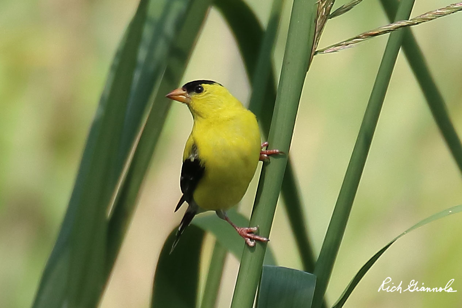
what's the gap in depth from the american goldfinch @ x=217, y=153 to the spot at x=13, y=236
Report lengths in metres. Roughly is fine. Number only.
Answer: 0.17
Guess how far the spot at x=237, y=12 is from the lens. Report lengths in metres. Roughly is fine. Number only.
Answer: 0.38
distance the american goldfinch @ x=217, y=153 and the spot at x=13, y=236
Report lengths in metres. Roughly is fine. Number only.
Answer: 0.25
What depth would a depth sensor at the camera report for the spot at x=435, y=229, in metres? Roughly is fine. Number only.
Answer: 0.55
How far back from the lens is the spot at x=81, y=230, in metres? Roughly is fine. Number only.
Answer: 0.33
